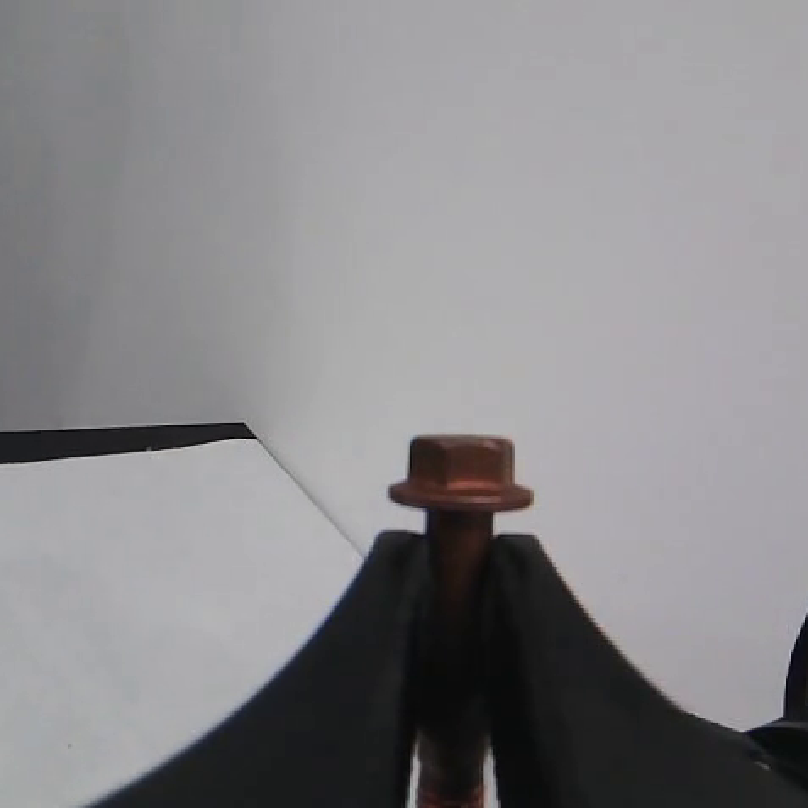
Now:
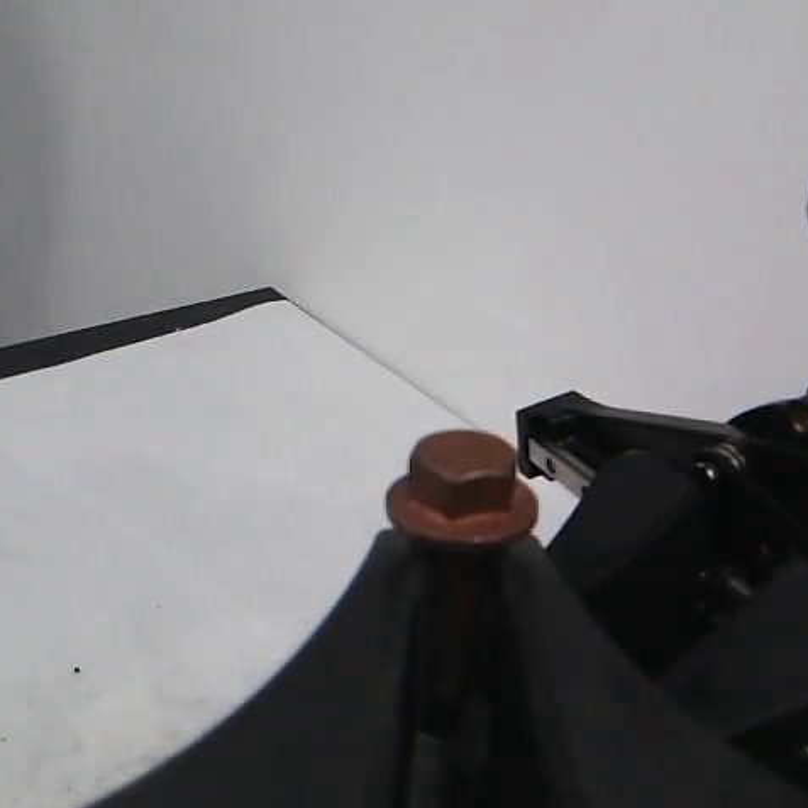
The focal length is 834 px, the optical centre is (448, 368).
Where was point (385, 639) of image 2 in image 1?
on the gripper
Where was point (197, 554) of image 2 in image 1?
[114, 692]
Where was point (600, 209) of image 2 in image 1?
[574, 429]
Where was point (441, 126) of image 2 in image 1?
[445, 319]
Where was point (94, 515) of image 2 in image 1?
[22, 629]
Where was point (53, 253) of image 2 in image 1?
[34, 338]
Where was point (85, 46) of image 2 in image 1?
[131, 165]
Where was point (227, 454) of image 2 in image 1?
[166, 589]
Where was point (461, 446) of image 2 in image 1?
moved
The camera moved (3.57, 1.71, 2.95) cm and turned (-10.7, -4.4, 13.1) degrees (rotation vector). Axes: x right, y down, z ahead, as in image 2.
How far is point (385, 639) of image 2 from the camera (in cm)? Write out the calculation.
Same point in image 1: it moves with the camera, so can't triangulate
Depth: about 8.6 cm
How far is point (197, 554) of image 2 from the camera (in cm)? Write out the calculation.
Same point in image 1: (114, 692)
Lens distortion: small
Without the rotation = (114, 692) rotated by (10.7, 4.4, -13.1) degrees = (261, 572)
Disparity in x = 261 - 197 = 64 px
Pixels from centre = 261 - 448 = -187 px
Depth = (focal length * move right - pixels from centre * move ahead) / disparity = (834 * 3.57 - (-187) * 2.95) / 64 = (2977.38 - (-551.65)) / 64 = 3529.03 / 64 = 55.1 cm
